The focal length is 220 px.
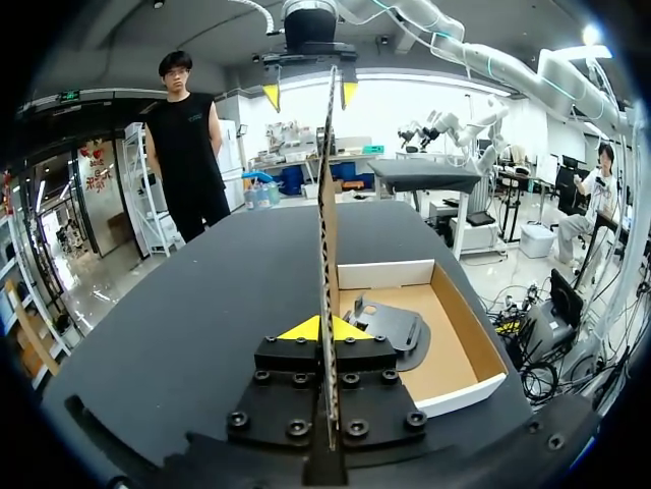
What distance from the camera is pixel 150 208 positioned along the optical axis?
2.184 meters

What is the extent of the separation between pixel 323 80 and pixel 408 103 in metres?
1.918

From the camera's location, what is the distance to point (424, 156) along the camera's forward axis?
11.811 ft

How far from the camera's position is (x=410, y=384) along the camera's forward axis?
0.151 metres

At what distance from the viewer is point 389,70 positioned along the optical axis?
3.430 meters

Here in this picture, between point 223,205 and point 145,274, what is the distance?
194.7 cm

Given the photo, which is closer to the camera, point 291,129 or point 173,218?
point 173,218

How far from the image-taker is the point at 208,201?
107.8 centimetres

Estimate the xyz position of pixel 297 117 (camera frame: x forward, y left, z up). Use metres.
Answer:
(4.320, 0.681, 2.779)

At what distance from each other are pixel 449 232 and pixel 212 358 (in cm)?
198.5

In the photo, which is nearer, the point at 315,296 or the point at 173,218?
the point at 315,296

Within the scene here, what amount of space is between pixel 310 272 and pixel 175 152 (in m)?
1.110

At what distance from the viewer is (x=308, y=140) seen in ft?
14.840

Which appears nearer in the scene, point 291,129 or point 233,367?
point 233,367

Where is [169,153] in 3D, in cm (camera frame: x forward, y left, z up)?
(88.1, 87.4, 47.6)

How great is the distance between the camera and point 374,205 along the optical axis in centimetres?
66.2

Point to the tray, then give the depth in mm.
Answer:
[458,351], 164 mm

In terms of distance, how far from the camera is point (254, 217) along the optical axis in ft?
2.306
